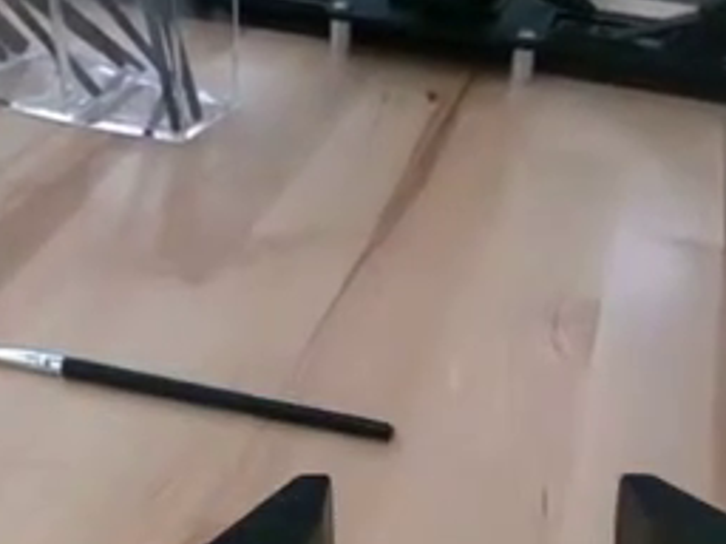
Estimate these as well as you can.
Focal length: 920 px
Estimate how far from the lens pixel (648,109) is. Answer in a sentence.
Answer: From the lens, pixel (648,109) is about 19.7 in away.
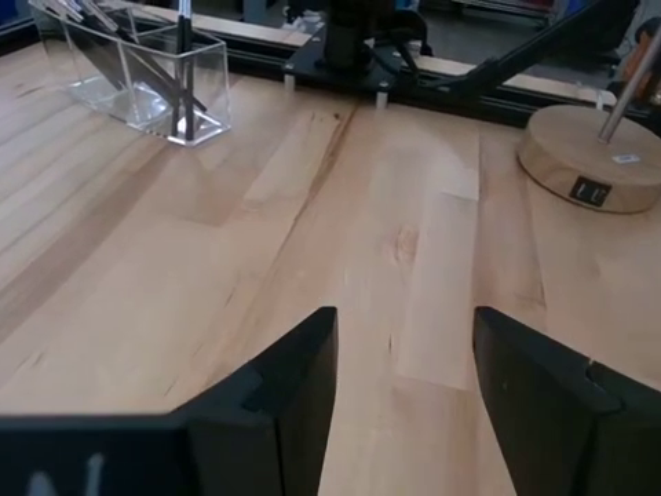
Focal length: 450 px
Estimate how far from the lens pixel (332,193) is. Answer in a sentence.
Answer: From the lens, pixel (332,193) is about 14.4 in away.
